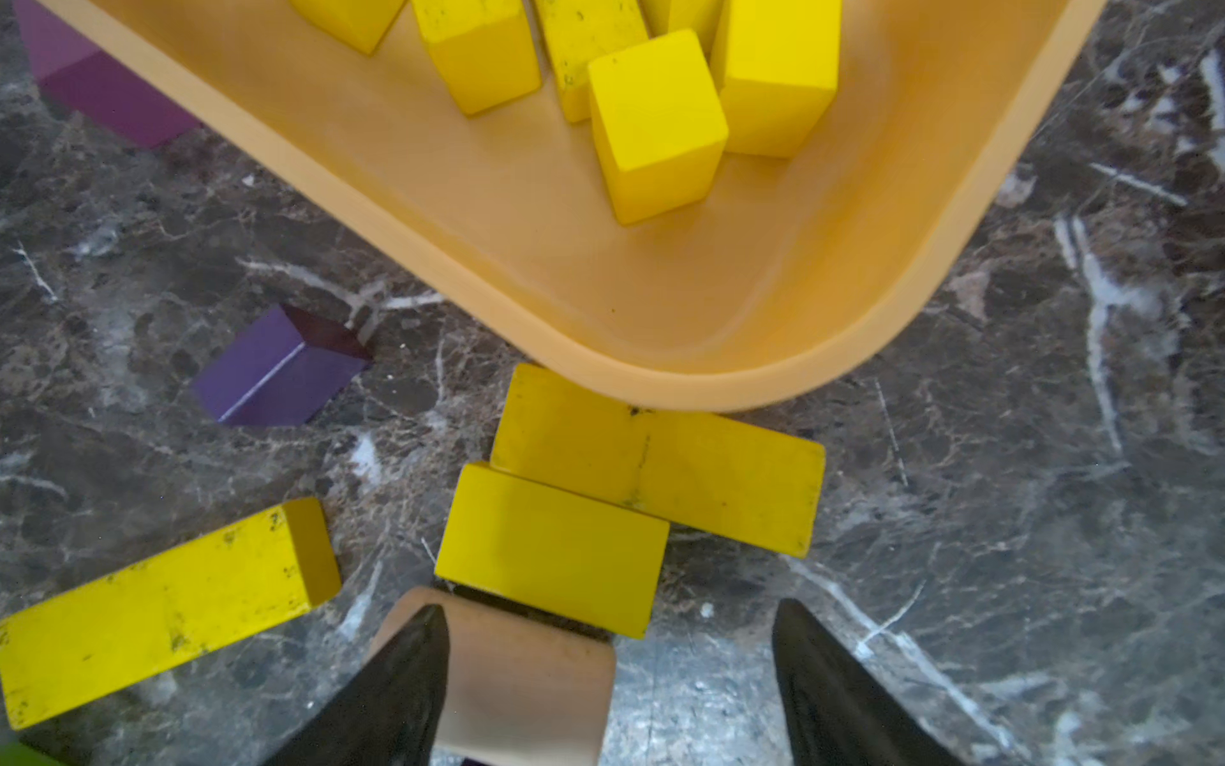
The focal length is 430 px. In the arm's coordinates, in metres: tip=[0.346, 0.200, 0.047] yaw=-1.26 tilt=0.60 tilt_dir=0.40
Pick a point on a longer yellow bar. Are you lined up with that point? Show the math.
Longer yellow bar: pixel (723, 484)
Spot straight below the gripper: (616, 590)
Error right in the image: about 0.029 m
Error up in the image: about 0.028 m
Image right, in the arm's axes = (cos(yaw), sin(yaw)) = (cos(-1.26), sin(-1.26)) = (0.306, -0.952)
Image up, in the arm's axes = (-sin(yaw), cos(yaw)) = (0.952, 0.306)
Move = error right * image right + error up * image up = 0.029 * (0.306, -0.952) + 0.028 * (0.952, 0.306) = (0.036, -0.019) m
Goal = tip + move = (0.346, 0.200) + (0.036, -0.019) = (0.382, 0.181) m
Length of the move = sqrt(0.036^2 + (-0.019)^2) = 0.041 m
Lined up (within 0.02 m)? 0.041 >= 0.02, so no
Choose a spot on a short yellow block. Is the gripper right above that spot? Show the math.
Short yellow block: pixel (550, 550)
Spot straight below the gripper: (616, 590)
Error right in the image: about -0.019 m
Error up in the image: about 0.010 m
Image right, in the arm's axes = (cos(yaw), sin(yaw)) = (cos(-1.26), sin(-1.26)) = (0.306, -0.952)
Image up, in the arm's axes = (-sin(yaw), cos(yaw)) = (0.952, 0.306)
Move = error right * image right + error up * image up = -0.019 * (0.306, -0.952) + 0.010 * (0.952, 0.306) = (0.004, 0.021) m
Goal = tip + move = (0.346, 0.200) + (0.004, 0.021) = (0.350, 0.221) m
Length of the move = sqrt(0.004^2 + 0.021^2) = 0.021 m
Lined up (within 0.02 m)? 0.021 >= 0.02, so no
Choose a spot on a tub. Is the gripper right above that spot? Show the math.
Tub: pixel (663, 388)
Spot straight below the gripper: (616, 590)
Error right in the image: about 0.010 m
Error up in the image: about 0.046 m
Image right, in the arm's axes = (cos(yaw), sin(yaw)) = (cos(-1.26), sin(-1.26)) = (0.306, -0.952)
Image up, in the arm's axes = (-sin(yaw), cos(yaw)) = (0.952, 0.306)
Move = error right * image right + error up * image up = 0.010 * (0.306, -0.952) + 0.046 * (0.952, 0.306) = (0.047, 0.005) m
Goal = tip + move = (0.346, 0.200) + (0.047, 0.005) = (0.393, 0.205) m
Length of the move = sqrt(0.047^2 + 0.005^2) = 0.047 m
Lined up (within 0.02 m)? 0.047 >= 0.02, so no
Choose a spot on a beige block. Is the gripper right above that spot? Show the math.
Beige block: pixel (524, 676)
Spot straight below the gripper: (616, 590)
Error right in the image: about -0.022 m
Error up in the image: about -0.015 m
Image right, in the arm's axes = (cos(yaw), sin(yaw)) = (cos(-1.26), sin(-1.26)) = (0.306, -0.952)
Image up, in the arm's axes = (-sin(yaw), cos(yaw)) = (0.952, 0.306)
Move = error right * image right + error up * image up = -0.022 * (0.306, -0.952) + (-0.015) * (0.952, 0.306) = (-0.021, 0.016) m
Goal = tip + move = (0.346, 0.200) + (-0.021, 0.016) = (0.325, 0.216) m
Length of the move = sqrt((-0.021)^2 + 0.016^2) = 0.026 m
Lined up (within 0.02 m)? 0.026 >= 0.02, so no
